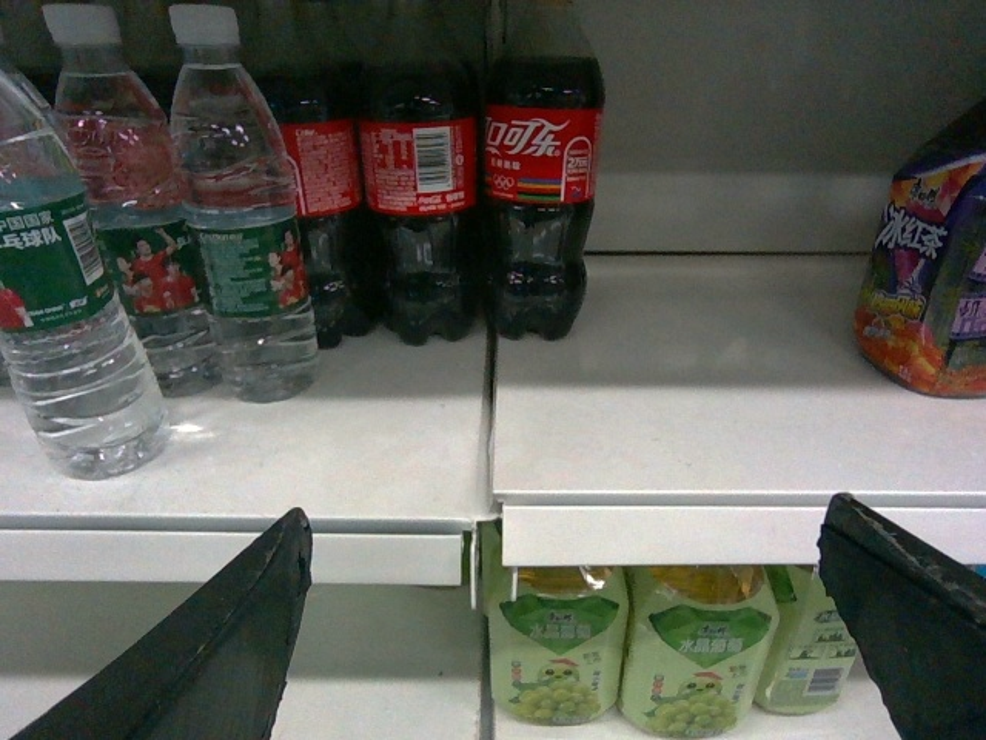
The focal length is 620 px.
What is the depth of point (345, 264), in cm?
43.6
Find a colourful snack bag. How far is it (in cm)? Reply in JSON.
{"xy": [925, 278], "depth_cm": 36.8}
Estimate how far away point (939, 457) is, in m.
0.340
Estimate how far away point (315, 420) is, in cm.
38.5
